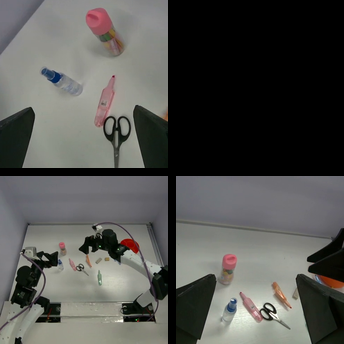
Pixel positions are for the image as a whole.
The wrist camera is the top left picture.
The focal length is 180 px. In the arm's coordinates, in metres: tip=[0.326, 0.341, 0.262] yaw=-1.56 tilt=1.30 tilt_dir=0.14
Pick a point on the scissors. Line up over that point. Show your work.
Scissors: pixel (116, 134)
Going straight down, the gripper lands at: (139, 140)
Offset right in the image ≈ -0.043 m
Offset up in the image ≈ 0.013 m
Image right, in the arm's axes = (cos(yaw), sin(yaw)) = (cos(-1.56), sin(-1.56)) = (0.011, -1.000)
Image up, in the arm's axes = (-sin(yaw), cos(yaw)) = (1.000, 0.011)
Move = offset right × image right + offset up × image up = -0.043 × (0.011, -1.000) + 0.013 × (1.000, 0.011) = (0.013, 0.043) m
Goal = tip + move = (0.326, 0.341) + (0.013, 0.043) = (0.339, 0.384) m
Distance to move = √(0.013² + 0.043²) = 0.045 m
Lined up to begin with (within 0.02 m)? 0.045 ≥ 0.02, so no
